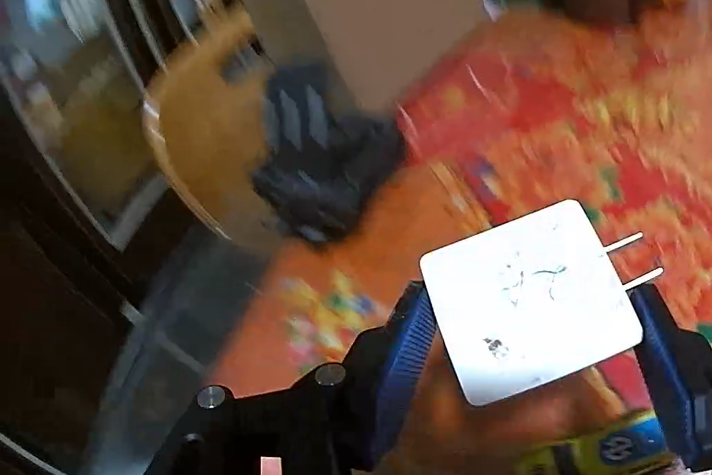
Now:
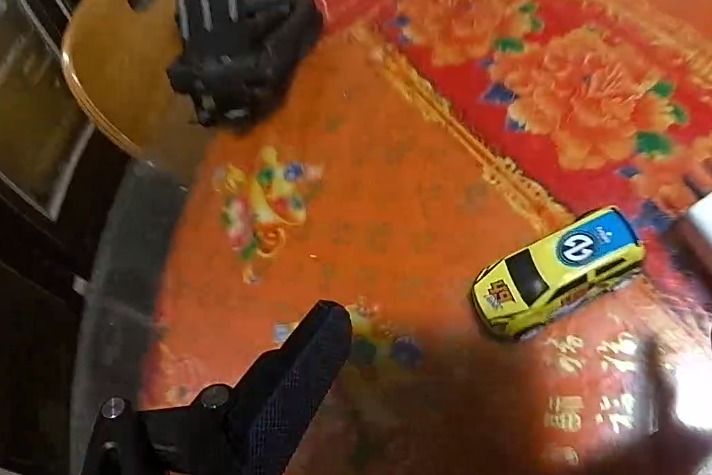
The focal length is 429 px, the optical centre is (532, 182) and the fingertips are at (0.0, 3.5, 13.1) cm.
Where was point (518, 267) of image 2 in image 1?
[560, 455]
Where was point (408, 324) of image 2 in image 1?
out of view
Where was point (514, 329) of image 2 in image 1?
out of view
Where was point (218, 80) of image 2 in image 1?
[296, 198]
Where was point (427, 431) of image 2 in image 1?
out of view
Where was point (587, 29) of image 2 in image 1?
[665, 205]
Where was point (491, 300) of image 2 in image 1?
out of view
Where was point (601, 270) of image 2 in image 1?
[635, 470]
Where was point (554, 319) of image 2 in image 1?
out of view
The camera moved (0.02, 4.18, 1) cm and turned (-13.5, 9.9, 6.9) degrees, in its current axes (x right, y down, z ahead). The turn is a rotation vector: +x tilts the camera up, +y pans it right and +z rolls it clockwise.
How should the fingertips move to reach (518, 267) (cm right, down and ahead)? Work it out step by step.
Match in image 1: (560, 455)
Lens distortion: too large to triangulate
Depth by eye ~ 15.7 cm
Right of the camera = (x - centre x) * depth / focal length = (518 - 532) * 15.7 / 429 = -0.5 cm
Down from the camera = (y - centre y) * depth / focal length = (267 - 182) * 15.7 / 429 = 3.1 cm
Offset = (right, down, depth) - fingertips = (-0.5, 3.1, 15.7) - (0.0, 3.5, 13.1) = (-0.5, -0.4, 2.6) cm
Between the fingers? no
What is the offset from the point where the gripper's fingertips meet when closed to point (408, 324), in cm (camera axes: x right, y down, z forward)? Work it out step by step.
Match in image 1: out of view, so can't triangulate
Depth by eye ~ 17.9 cm
Right of the camera ~ -5.5 cm
Down from the camera ~ 6.4 cm
Offset = (right, down, depth) - fingertips = (-5.5, 6.4, 17.9) - (0.0, 3.5, 13.1) = (-5.5, 2.9, 4.8) cm
Between the fingers? no
